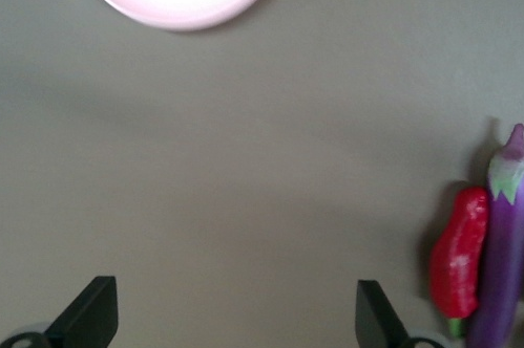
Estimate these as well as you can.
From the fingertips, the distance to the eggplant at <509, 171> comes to 30.9 centimetres.
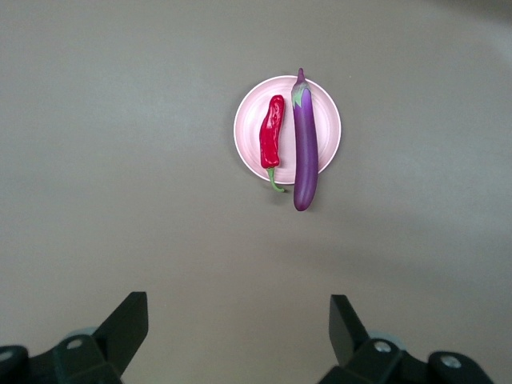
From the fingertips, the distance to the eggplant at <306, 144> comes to 41.8 centimetres.
